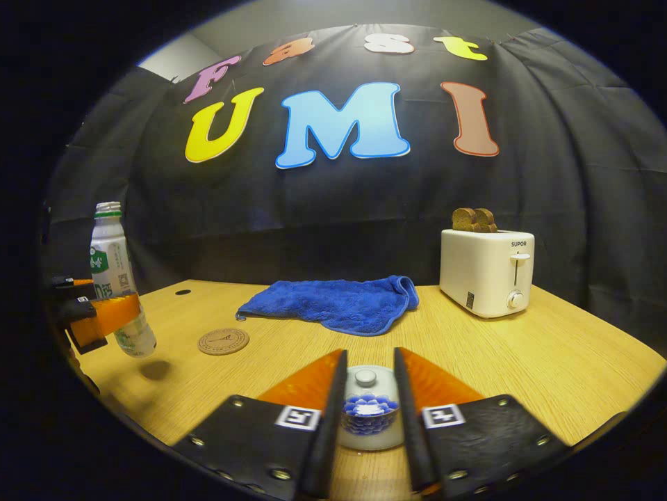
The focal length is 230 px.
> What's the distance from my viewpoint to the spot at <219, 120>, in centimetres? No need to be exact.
58 cm
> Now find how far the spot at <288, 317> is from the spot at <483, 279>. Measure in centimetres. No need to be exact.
37 cm
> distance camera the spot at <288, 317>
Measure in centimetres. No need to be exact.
42 cm
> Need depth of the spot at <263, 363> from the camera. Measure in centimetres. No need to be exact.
26 cm
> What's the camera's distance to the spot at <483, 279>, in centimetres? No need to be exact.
31 cm
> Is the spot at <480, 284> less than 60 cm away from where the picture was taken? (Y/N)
Y
